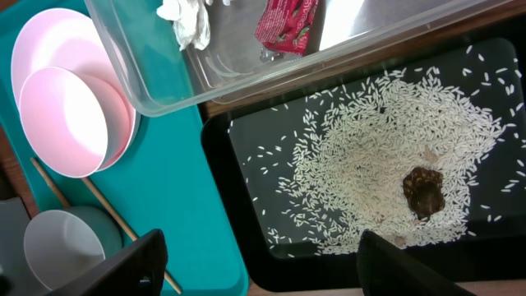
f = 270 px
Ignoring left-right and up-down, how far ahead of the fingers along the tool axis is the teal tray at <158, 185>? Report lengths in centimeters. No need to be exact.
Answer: 21 centimetres
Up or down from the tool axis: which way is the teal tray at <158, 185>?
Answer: down
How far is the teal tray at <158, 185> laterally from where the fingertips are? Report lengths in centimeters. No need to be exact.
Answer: 13 centimetres to the left
